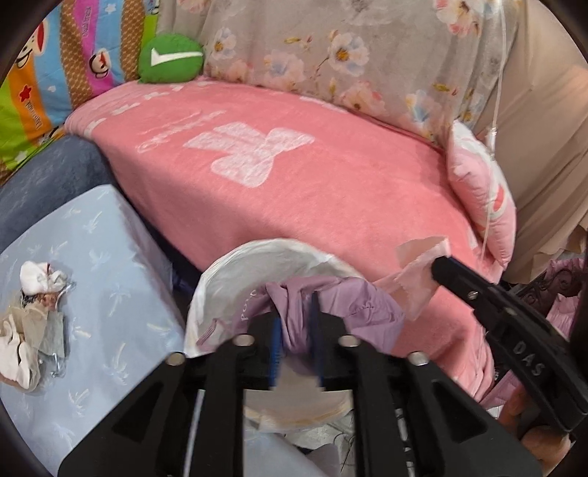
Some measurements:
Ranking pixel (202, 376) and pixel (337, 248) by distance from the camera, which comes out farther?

Pixel (337, 248), by depth.

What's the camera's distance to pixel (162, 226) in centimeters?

47.9 centimeters or so.

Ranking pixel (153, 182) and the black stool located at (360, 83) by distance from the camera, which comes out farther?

I can't tell, because I don't see any black stool.

